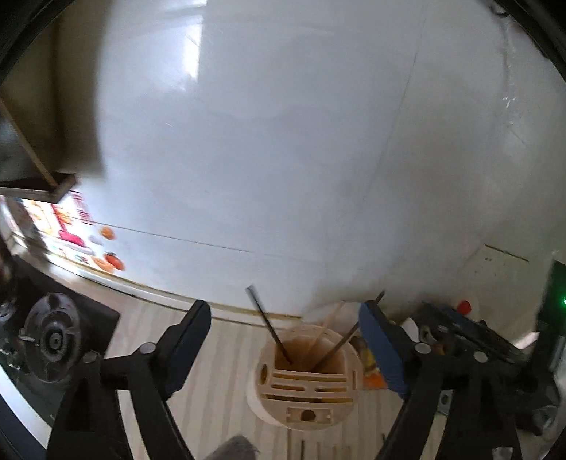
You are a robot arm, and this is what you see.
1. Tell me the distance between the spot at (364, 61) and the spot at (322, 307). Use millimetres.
About 373 millimetres.
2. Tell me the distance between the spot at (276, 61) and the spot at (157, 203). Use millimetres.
About 218 millimetres.
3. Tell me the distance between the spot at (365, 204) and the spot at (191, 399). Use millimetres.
About 447 millimetres.
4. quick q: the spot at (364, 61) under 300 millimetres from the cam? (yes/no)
Yes.
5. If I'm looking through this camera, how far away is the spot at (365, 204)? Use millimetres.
About 228 millimetres.
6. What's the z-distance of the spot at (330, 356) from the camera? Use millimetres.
About 271 millimetres.
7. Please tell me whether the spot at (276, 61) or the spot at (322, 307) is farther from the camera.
The spot at (322, 307).
